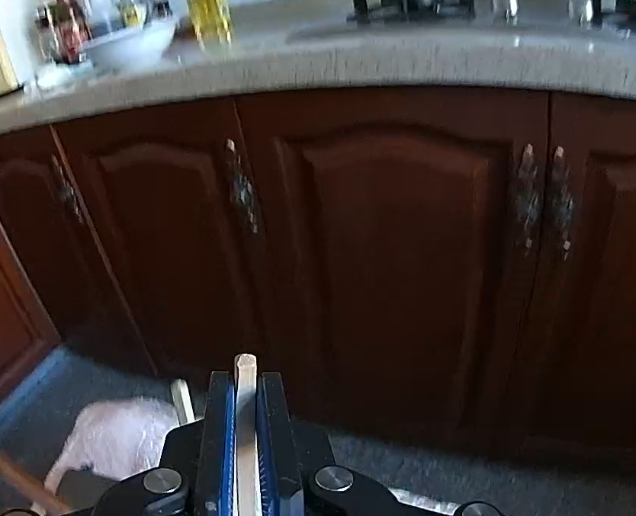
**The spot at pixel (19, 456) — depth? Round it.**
roughly 100 cm

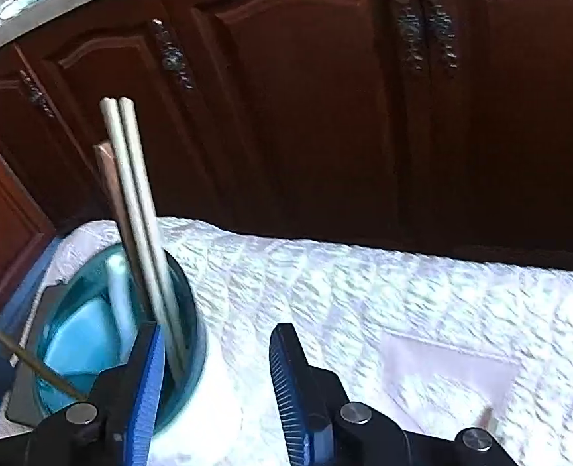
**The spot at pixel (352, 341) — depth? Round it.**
roughly 30 cm

